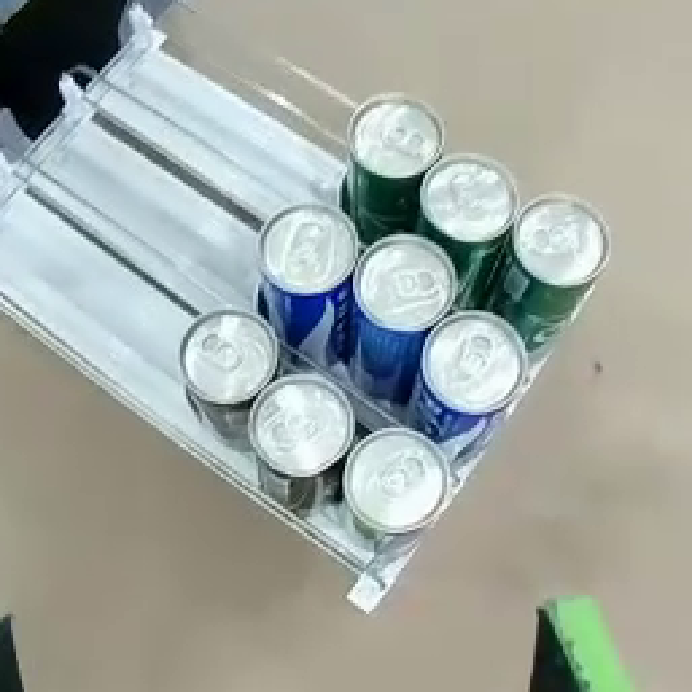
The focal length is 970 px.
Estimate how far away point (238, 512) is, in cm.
58.9
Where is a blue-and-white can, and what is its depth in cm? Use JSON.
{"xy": [475, 354], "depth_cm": 46.6}
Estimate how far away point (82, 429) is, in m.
0.61
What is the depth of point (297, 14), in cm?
70.8
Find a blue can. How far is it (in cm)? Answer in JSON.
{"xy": [308, 249], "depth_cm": 49.1}
